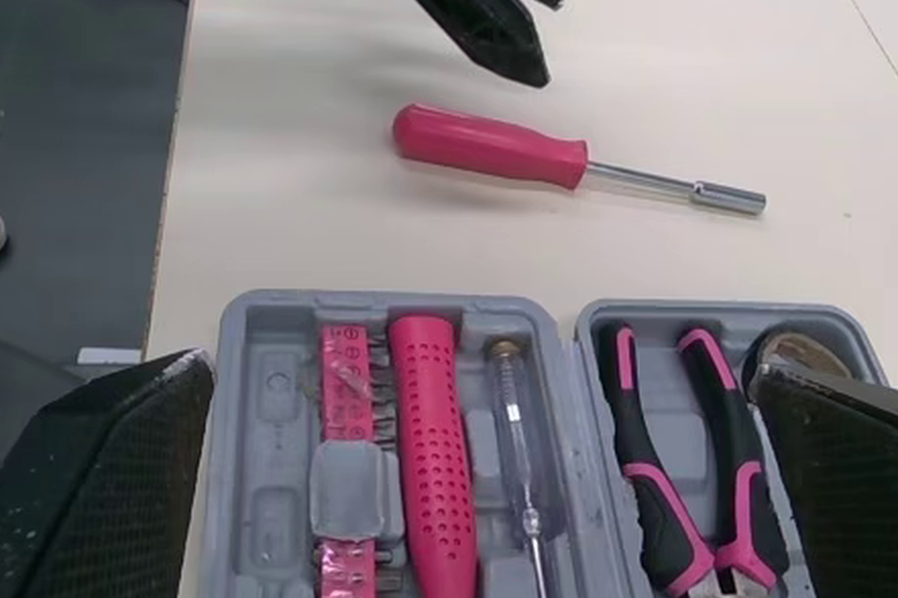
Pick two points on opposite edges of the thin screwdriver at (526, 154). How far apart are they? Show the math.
Real size ≈ 17.3 cm
Edge pixels: (393, 127), (763, 204)
Size in the image = √((763 − 393)² + (204 − 127)²) = 378 px
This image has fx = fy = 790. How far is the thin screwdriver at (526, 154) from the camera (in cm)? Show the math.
Distance from the camera = focal length × real size ÷ size in the image = 790 × 17.3 ÷ 378 = 36.2 cm
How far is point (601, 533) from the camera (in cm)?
24.8
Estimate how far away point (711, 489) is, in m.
0.27
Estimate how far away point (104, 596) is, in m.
0.07
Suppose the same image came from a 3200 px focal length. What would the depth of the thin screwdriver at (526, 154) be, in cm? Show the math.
Distance from the camera = focal length × real size ÷ size in the image = 3200 × 17.3 ÷ 378 = 146.5 cm
